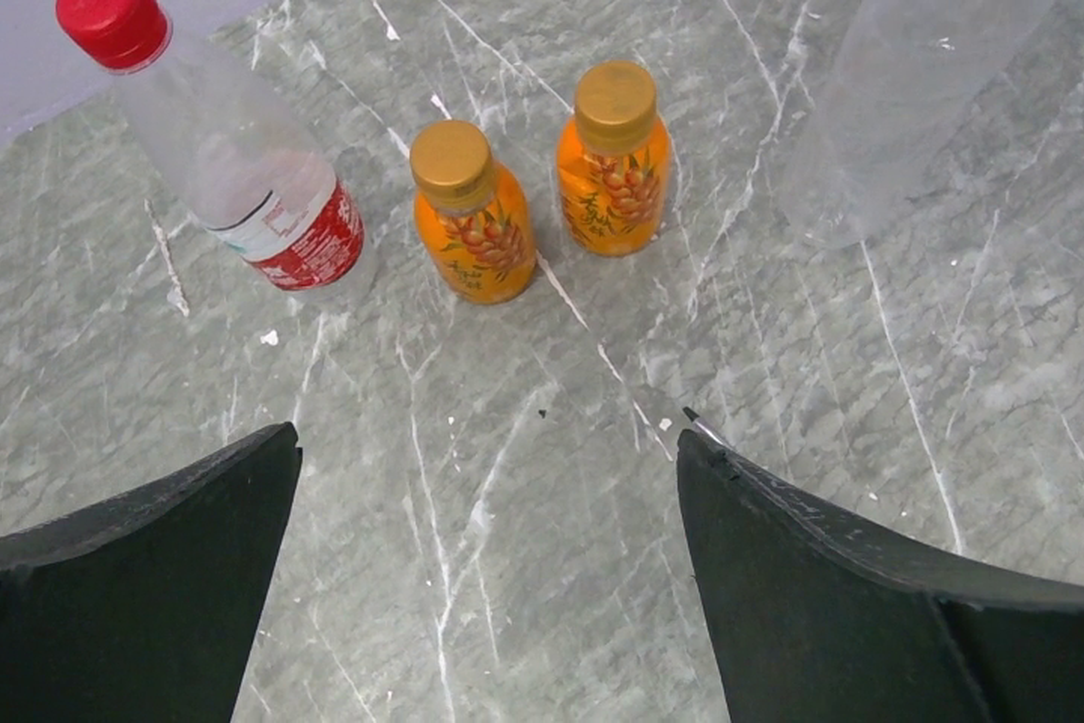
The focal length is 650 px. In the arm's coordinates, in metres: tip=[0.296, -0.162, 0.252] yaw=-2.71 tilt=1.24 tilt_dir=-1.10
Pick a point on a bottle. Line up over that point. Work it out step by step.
Bottle: at (220, 131)
Where the gripper would land: (546, 539)
Offset right in the picture ≈ -0.125 m
Offset up in the picture ≈ 0.149 m
Picture right, in the arm's axes = (cos(yaw), sin(yaw)) = (cos(-2.71), sin(-2.71)) = (-0.908, -0.418)
Picture up, in the arm's axes = (-sin(yaw), cos(yaw)) = (0.418, -0.908)
Move = offset right · picture right + offset up · picture up = -0.125 · (-0.908, -0.418) + 0.149 · (0.418, -0.908) = (0.176, -0.083) m
Target = tip + move = (0.296, -0.162) + (0.176, -0.083) = (0.472, -0.245) m
Distance to move = √(0.176² + (-0.083)²) = 0.195 m
Lined up before the move (within 0.02 m)? 0.195 ≥ 0.02, so no
